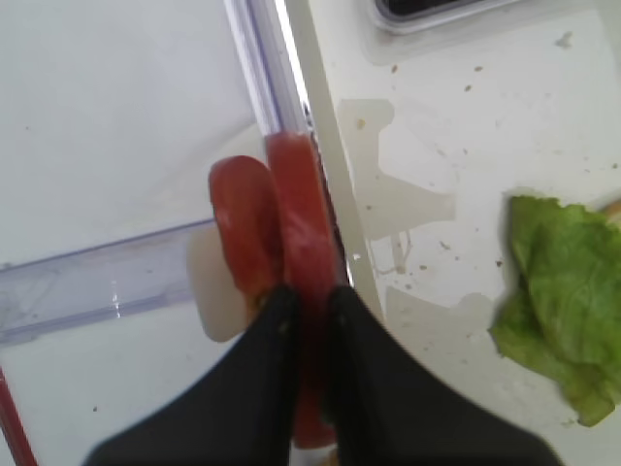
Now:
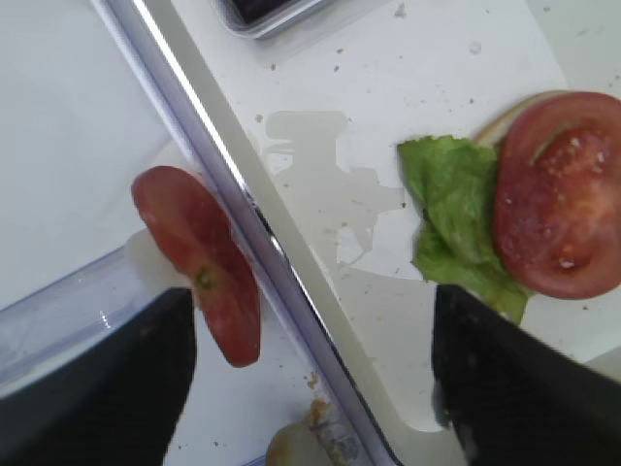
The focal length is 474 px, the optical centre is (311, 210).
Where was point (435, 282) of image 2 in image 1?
[511, 361]
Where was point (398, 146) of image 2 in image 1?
[512, 197]
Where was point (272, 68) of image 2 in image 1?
[392, 70]
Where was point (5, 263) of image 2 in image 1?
[36, 212]
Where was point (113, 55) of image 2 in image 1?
[214, 11]
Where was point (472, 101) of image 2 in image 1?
[615, 166]
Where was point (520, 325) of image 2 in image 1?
[590, 430]
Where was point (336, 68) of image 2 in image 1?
[467, 88]
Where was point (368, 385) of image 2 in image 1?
hidden
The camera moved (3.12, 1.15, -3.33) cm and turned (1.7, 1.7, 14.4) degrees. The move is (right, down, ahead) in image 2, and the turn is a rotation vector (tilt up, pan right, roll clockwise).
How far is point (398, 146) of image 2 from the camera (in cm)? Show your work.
In image 1: (512, 197)
Lens distortion: small
Without the rotation = (512, 197) rotated by (-1.7, -1.7, -14.4) degrees = (488, 164)
Shift in x = 488 - 398 = 90 px
Pixels from centre = 488 - 311 = 177 px
Depth = (focal length * move right - pixels from centre * move ahead) / shift = (474 * 3.12 - 177 * (-3.33)) / 90 = (1478.88 - (-589.41)) / 90 = 2068.29 / 90 = 23.0 cm
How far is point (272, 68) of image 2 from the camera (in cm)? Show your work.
In image 1: (392, 70)
Lens distortion: small
Without the rotation = (392, 70) rotated by (-1.7, -1.7, -14.4) degrees = (342, 72)
Shift in x = 342 - 272 = 70 px
Pixels from centre = 342 - 311 = 31 px
Depth = (focal length * move right - pixels from centre * move ahead) / shift = (474 * 3.12 - 31 * (-3.33)) / 70 = (1478.88 - (-103.23)) / 70 = 1582.11 / 70 = 22.6 cm
